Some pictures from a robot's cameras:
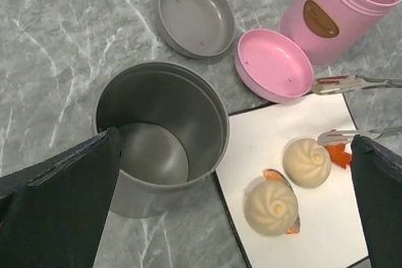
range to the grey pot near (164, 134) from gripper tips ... 12.8 inches
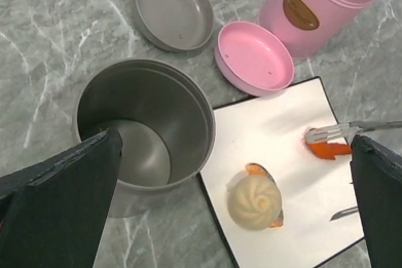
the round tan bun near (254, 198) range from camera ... 16.7 inches
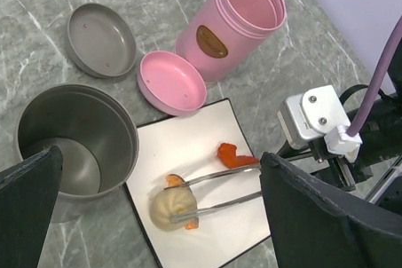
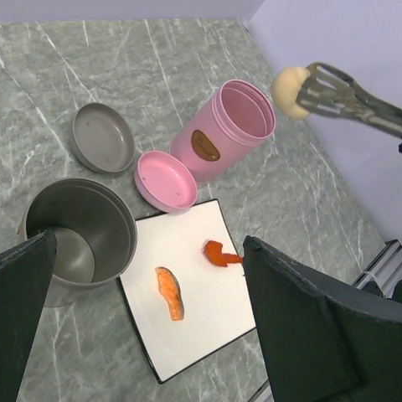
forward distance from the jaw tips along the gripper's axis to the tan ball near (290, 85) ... 9.1 inches
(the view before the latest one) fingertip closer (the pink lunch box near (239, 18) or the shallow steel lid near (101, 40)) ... the pink lunch box
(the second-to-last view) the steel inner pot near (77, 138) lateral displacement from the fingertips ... left by 4.6 inches
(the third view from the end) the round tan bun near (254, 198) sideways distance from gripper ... right by 0.3 inches
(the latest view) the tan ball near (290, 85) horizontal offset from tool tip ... right by 5.4 inches
